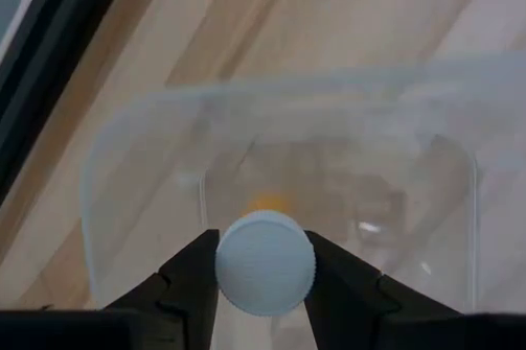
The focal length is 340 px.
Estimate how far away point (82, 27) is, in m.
0.147
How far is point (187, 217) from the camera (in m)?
0.160
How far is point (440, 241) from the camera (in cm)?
14.4
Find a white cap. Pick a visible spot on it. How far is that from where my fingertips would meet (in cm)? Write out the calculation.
Where the fingertips would meet: at (263, 250), depth ≈ 11.0 cm
White cap: at (266, 259), depth ≈ 8.8 cm
Forward = object depth − fingertip depth = 8.8 − 11.0 = -2.2 cm
Right of the fingertips ≈ -0.1 cm
Down from the fingertips ≈ -0.1 cm
Total distance = √(forward² + right² + down²) = √((-2.2)² + (-0.1)² + (-0.1)²) = 2.2 cm
